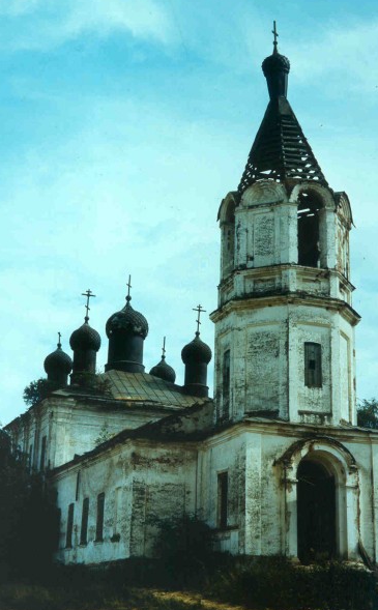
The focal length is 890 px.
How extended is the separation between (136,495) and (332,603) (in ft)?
24.1

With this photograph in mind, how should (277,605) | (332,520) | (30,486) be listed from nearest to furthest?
(277,605) → (332,520) → (30,486)

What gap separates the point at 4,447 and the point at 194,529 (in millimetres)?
13790

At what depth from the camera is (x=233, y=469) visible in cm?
2352

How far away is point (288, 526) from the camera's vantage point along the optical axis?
22.3 metres

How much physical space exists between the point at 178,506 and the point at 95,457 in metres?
4.36

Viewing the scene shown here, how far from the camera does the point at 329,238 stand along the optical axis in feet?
83.3

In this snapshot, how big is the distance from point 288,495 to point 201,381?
687 inches

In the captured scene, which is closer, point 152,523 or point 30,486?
point 152,523

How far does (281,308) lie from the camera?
24466 mm

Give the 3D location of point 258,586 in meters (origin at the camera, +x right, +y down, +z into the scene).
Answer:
(1.54, 6.25, 19.78)

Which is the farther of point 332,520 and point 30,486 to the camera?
point 30,486

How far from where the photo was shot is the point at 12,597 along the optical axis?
80.2 ft

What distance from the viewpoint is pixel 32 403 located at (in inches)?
1658

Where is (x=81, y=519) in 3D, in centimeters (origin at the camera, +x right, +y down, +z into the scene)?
(-366, 729, 3031)

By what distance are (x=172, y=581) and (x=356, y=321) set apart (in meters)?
8.97

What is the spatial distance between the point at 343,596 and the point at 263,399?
5.89 m

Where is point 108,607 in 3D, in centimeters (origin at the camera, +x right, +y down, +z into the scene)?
(-188, 702, 2070)

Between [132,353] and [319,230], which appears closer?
[319,230]

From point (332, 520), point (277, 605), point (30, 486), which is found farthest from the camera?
point (30, 486)

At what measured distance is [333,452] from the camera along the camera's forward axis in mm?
23156

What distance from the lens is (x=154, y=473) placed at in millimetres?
25706

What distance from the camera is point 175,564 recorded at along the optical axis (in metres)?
23.6
